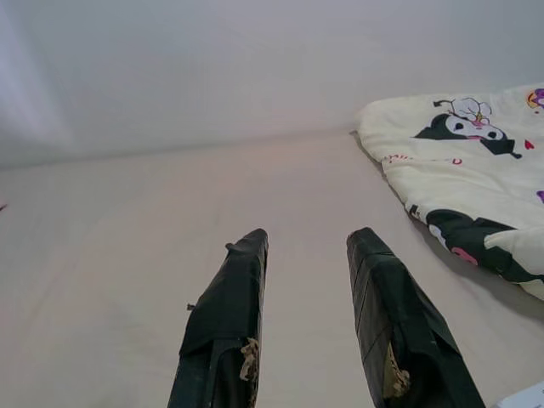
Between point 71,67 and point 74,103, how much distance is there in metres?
0.092

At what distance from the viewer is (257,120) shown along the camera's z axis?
92.8 centimetres

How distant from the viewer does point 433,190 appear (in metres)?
0.599

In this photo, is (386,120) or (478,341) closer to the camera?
(478,341)

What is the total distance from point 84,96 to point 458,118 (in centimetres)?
92.9

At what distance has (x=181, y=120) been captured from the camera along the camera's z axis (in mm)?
933

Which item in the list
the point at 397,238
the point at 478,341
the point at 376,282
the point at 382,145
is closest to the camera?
the point at 376,282

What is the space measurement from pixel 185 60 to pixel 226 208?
1.329 ft

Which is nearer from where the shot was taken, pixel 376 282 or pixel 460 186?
pixel 376 282

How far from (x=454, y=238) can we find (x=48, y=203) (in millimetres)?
854

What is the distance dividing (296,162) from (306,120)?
0.163m

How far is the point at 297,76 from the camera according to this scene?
86.6cm

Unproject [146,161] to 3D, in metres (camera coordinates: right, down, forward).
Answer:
(-0.333, -0.103, 0.922)

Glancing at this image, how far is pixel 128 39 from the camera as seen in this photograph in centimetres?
83.8

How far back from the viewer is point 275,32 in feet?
2.696

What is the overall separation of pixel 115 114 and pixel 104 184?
8.16 inches

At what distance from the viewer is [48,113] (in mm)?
936

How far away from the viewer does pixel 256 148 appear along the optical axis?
908 mm

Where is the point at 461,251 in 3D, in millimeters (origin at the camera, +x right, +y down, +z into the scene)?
(266, 72, 484)

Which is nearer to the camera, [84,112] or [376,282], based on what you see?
[376,282]

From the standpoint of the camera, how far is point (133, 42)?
83.9cm

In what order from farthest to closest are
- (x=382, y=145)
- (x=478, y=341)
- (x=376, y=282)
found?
(x=382, y=145) → (x=478, y=341) → (x=376, y=282)

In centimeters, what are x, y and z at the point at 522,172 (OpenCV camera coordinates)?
(45.2, -4.8, 62.2)
